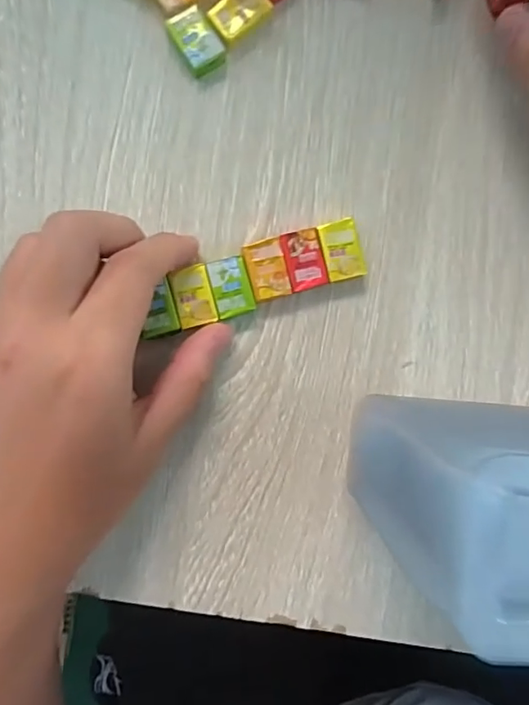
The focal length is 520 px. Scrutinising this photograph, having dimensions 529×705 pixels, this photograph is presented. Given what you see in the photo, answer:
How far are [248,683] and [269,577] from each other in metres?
0.239

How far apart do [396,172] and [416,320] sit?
0.068 metres

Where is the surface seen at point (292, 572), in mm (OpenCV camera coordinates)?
(13, 99, 235)

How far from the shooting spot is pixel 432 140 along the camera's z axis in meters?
0.239

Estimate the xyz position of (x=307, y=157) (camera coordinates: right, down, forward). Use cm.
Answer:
(2.0, -8.9, 23.7)

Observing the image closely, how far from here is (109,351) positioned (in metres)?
0.176

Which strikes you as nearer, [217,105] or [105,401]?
[105,401]

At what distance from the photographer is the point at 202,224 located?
9.25 inches

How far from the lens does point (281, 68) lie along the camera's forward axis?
0.775ft

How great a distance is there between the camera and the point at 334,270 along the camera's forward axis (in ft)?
0.750

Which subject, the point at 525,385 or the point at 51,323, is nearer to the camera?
the point at 51,323

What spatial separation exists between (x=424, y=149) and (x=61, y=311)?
0.174 metres

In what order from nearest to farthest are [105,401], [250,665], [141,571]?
[105,401], [141,571], [250,665]

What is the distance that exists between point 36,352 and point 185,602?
133mm

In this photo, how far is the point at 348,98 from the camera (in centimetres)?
23.7

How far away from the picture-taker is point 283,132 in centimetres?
23.6

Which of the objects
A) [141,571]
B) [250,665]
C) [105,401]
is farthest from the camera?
[250,665]

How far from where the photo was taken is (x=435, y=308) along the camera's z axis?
0.238 m

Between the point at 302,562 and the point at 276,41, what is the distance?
0.774 feet

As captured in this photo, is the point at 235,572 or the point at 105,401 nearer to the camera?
the point at 105,401

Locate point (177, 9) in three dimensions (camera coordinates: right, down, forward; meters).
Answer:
(-0.038, -0.149, 0.227)

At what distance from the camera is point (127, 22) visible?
23.4 centimetres

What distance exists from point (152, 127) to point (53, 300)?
10.1cm
